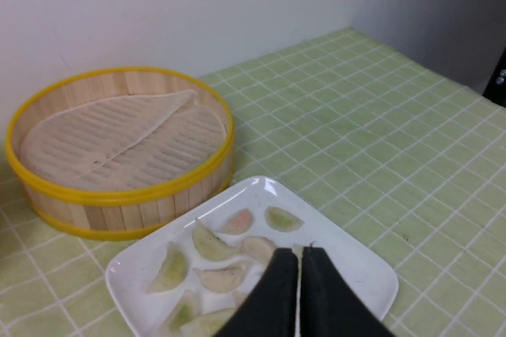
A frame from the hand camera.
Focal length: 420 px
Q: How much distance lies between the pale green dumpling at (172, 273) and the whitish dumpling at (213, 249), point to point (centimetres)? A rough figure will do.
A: 5 centimetres
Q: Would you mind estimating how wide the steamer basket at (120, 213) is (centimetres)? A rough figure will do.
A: 26 centimetres
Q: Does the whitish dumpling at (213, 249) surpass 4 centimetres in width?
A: No
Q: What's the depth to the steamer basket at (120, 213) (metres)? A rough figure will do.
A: 0.45 metres
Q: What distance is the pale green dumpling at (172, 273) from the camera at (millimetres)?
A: 427 millimetres
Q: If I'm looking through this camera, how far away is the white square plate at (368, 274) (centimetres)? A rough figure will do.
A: 47 centimetres
